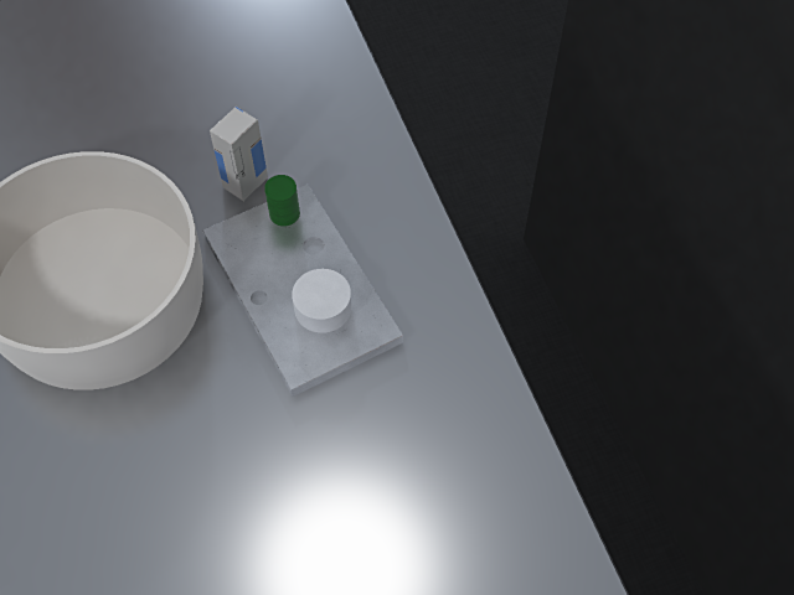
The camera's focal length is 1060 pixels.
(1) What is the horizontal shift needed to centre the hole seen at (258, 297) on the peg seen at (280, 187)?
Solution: About 0.091 m
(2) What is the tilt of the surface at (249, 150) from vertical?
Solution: About 0°
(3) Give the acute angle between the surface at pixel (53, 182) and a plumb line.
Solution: About 2°
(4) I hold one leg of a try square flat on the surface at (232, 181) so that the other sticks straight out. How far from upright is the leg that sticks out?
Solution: About 90°
